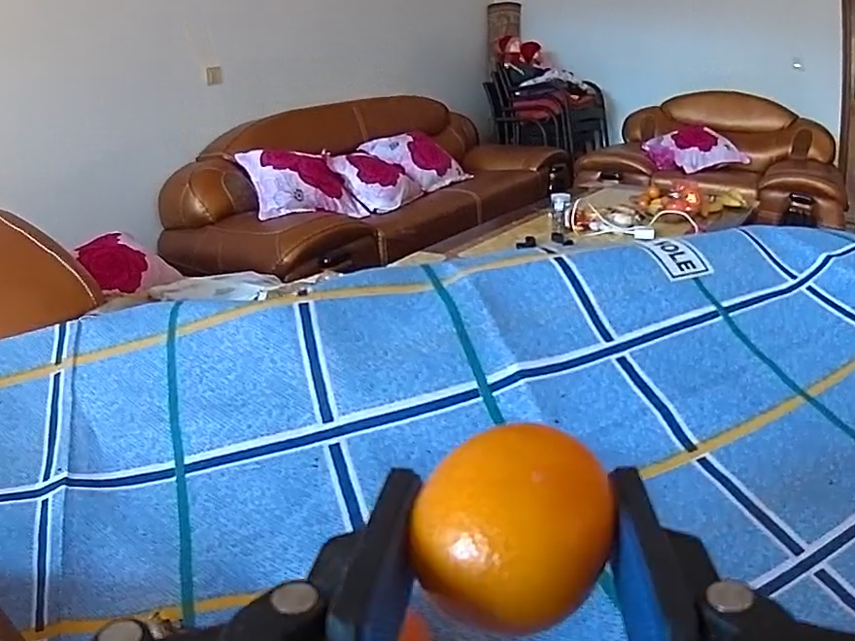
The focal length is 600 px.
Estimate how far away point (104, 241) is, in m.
1.604
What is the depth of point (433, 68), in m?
3.621
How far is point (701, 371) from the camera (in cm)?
30.7
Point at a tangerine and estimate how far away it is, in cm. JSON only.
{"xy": [516, 514], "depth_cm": 9.3}
